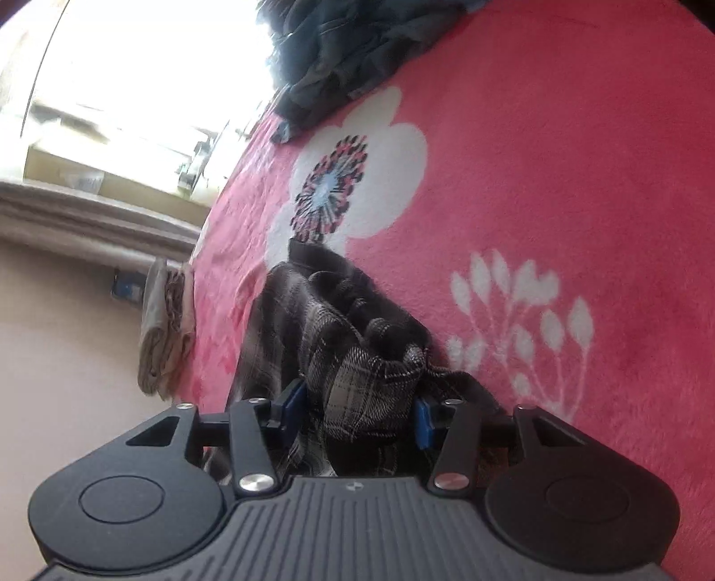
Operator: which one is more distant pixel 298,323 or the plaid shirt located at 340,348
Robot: Pixel 298,323.
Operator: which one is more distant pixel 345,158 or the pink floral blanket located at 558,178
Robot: Pixel 345,158.
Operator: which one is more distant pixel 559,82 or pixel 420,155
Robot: Pixel 420,155.
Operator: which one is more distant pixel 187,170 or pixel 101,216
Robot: Pixel 187,170.
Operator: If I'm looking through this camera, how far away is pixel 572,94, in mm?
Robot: 127 mm.
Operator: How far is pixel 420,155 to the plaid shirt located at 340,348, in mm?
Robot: 157 mm.
